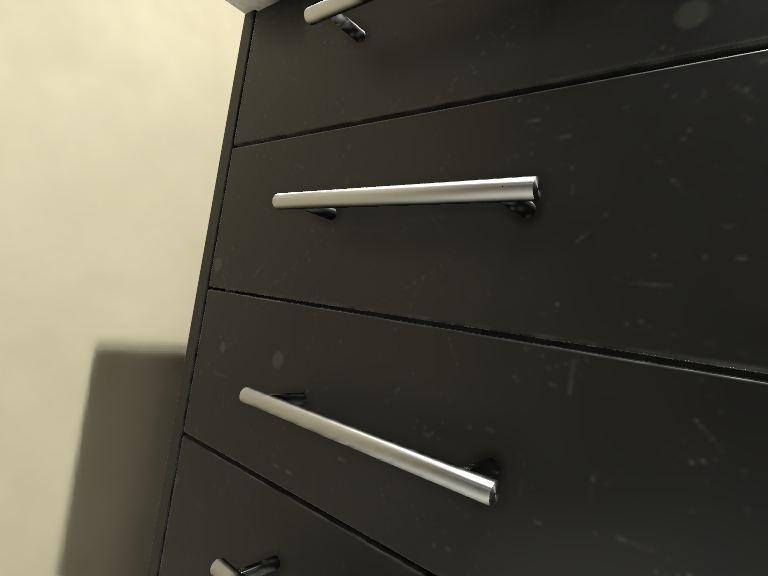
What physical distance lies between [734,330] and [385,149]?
23.8cm

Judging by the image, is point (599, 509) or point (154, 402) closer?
point (599, 509)

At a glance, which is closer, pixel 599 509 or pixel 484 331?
pixel 599 509

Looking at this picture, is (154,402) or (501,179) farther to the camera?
(154,402)

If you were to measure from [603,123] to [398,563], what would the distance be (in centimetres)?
28.1

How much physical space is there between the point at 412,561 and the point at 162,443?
0.448 metres

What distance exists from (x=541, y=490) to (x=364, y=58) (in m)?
0.328

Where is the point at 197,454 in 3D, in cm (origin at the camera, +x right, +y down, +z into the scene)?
(-17.6, 15.7, 44.0)

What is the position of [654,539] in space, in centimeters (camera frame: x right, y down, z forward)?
(12.1, 11.2, 20.8)

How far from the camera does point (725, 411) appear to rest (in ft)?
0.652

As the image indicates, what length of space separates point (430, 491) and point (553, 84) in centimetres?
25.0

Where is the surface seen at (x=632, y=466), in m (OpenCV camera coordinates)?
(0.116, 0.083, 0.217)

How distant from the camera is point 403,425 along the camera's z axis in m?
0.300

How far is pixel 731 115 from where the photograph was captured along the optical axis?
0.695 feet

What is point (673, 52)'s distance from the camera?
0.230 metres

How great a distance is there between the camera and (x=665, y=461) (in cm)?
20.9

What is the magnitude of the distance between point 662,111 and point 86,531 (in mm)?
694

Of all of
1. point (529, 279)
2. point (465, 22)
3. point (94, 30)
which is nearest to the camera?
point (529, 279)

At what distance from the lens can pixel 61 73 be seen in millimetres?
494

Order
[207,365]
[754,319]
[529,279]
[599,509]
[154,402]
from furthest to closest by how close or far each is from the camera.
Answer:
[154,402] → [207,365] → [529,279] → [599,509] → [754,319]

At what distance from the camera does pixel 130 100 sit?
0.547 metres

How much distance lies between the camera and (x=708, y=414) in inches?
7.96

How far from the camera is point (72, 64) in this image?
0.500m
